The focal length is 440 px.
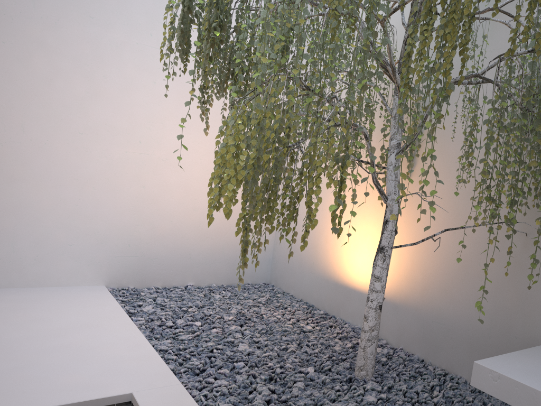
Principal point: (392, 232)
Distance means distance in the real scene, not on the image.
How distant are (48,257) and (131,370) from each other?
1893 mm

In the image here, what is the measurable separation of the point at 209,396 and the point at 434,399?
1.13 m

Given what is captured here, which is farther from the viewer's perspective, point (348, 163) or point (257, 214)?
point (257, 214)

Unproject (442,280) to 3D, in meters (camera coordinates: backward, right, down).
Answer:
(-2.91, 0.31, 0.31)

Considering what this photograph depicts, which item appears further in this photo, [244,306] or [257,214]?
[244,306]

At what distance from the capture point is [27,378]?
2.01 m

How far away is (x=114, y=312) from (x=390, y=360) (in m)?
1.93

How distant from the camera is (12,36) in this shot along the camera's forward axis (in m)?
3.11

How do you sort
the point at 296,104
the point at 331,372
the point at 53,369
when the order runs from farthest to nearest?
the point at 331,372
the point at 53,369
the point at 296,104

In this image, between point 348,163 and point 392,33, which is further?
point 392,33

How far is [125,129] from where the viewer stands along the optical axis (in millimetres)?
3636

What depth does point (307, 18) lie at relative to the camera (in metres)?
2.52

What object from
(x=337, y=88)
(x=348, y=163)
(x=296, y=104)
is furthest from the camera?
(x=337, y=88)

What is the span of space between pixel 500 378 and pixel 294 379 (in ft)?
3.88

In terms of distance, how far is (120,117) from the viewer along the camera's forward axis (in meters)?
3.60

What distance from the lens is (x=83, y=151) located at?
3.47 metres

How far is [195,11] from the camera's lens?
2097 mm

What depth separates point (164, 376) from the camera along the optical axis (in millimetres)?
2199

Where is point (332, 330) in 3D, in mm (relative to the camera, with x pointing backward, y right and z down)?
(-3383, -466, 739)

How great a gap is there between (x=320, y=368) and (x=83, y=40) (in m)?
3.08

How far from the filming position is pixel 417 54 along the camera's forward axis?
1604 mm

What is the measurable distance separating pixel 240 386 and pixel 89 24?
3.05m

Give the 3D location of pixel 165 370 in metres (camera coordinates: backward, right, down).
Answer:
(-2.27, -1.16, 0.70)
